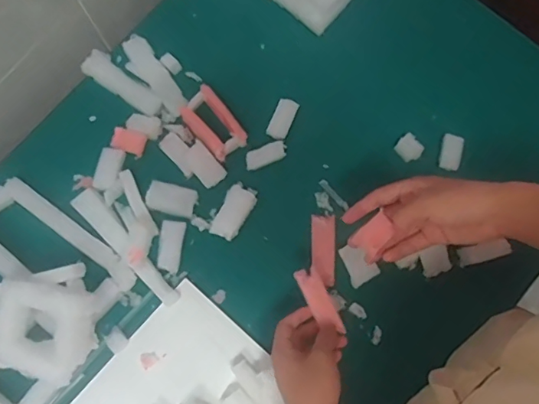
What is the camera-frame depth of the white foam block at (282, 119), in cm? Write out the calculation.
Opposite edges: (291, 99), (273, 138)
Real size across the view ≈ 5.5 cm
Size in pixels = √((291 - 273)² + (138 - 99)²) = 43 px
Focal length ≈ 520 px
Depth = focal length · real size / size in pixels = 520 · 5.5 / 43 = 66.5 cm
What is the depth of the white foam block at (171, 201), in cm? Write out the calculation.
Opposite edges: (146, 192), (194, 205)
Real size across the view ≈ 6.1 cm
Size in pixels = √((194 - 146)² + (205 - 192)²) = 50 px
Depth = focal length · real size / size in pixels = 520 · 6.1 / 50 = 63.4 cm
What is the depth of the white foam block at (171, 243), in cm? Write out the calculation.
Opposite edges: (175, 220), (166, 271)
Real size across the view ≈ 6.2 cm
Size in pixels = √((175 - 166)² + (271 - 220)²) = 52 px
Depth = focal length · real size / size in pixels = 520 · 6.2 / 52 = 62.0 cm
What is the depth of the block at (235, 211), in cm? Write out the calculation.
Opposite edges: (239, 182), (213, 234)
Real size across the view ≈ 7.2 cm
Size in pixels = √((239 - 213)² + (234 - 182)²) = 58 px
Depth = focal length · real size / size in pixels = 520 · 7.2 / 58 = 64.6 cm
